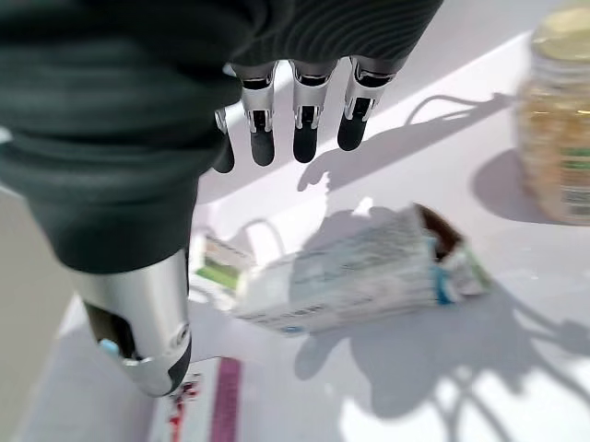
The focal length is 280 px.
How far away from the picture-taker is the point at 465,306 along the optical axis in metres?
0.139

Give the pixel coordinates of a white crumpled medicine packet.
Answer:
[356,272]

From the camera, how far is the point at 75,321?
21.7 centimetres
